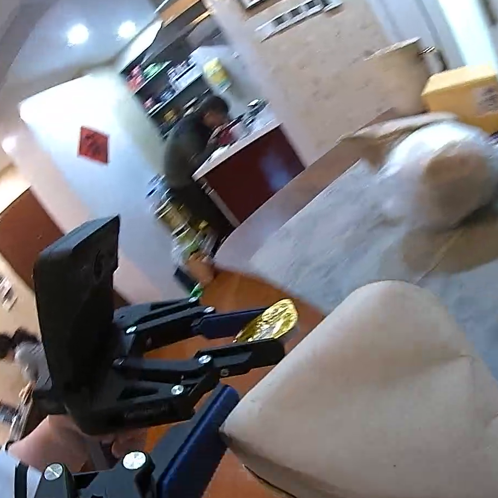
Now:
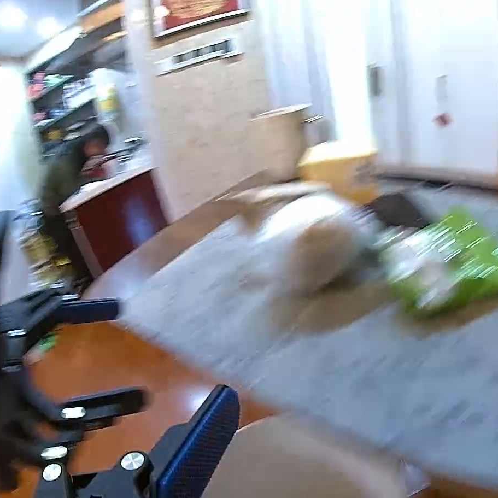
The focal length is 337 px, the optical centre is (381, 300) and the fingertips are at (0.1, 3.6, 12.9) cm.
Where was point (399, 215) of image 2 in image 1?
out of view
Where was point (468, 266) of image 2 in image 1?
out of view
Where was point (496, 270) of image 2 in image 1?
out of view
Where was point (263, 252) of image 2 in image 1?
[393, 188]
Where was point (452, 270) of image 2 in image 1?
out of view
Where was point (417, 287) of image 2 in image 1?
out of view
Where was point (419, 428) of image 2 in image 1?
out of view
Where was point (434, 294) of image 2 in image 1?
out of view
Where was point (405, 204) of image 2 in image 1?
out of view
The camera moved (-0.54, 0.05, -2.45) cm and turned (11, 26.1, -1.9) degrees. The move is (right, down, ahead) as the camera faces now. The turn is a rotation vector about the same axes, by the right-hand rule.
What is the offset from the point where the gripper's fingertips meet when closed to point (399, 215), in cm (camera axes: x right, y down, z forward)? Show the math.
Match in image 1: out of view, so can't triangulate
Depth by eye ≈ 29.9 cm
Right of the camera ≈ 1.6 cm
Down from the camera ≈ -7.7 cm
From the fingertips = (right, down, depth) − fingertips = (1.6, -7.7, 29.9) − (0.1, 3.6, 12.9) = (1.5, -11.3, 17.0) cm
Would the fingertips close on that exact spot? no
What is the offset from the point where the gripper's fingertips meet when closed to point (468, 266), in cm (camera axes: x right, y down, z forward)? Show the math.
Match in image 1: out of view, so can't triangulate
Depth by eye ≈ 23.4 cm
Right of the camera ≈ 6.2 cm
Down from the camera ≈ -2.4 cm
From the fingertips = (right, down, depth) − fingertips = (6.2, -2.4, 23.4) − (0.1, 3.6, 12.9) = (6.1, -6.0, 10.5) cm
Would the fingertips close on that exact spot? no
